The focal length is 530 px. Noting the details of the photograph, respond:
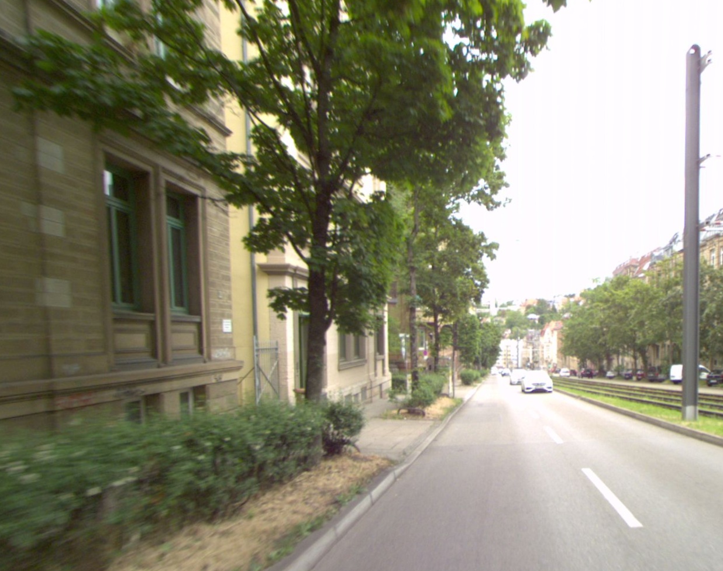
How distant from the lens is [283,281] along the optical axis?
14521 millimetres

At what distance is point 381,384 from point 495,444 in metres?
13.4

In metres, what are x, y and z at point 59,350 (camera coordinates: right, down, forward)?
(-3.46, 0.87, 7.69)

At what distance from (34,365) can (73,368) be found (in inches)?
20.3

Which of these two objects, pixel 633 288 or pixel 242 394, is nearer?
pixel 242 394

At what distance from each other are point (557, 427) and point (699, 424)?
12.6 feet

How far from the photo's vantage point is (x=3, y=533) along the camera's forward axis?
9.36 feet

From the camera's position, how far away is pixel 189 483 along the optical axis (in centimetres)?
430

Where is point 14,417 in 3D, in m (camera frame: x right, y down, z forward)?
(-3.62, 1.53, 6.97)

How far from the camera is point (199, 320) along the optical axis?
10.7 meters

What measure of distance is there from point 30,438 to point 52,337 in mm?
1205

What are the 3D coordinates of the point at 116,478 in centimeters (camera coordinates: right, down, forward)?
(-146, 123, 372)

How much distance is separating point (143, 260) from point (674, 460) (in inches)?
362

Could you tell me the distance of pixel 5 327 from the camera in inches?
278

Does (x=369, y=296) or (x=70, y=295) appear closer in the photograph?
(x=369, y=296)

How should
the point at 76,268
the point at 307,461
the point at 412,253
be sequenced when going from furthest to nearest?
the point at 412,253
the point at 76,268
the point at 307,461

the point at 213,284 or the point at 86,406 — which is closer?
the point at 86,406

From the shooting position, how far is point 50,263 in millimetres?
7700

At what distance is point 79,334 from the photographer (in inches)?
315

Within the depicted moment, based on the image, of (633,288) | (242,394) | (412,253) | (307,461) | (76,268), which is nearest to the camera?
(307,461)

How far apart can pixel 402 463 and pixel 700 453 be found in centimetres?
554

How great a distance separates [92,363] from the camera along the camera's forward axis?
8.15 m

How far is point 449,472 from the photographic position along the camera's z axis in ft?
27.4
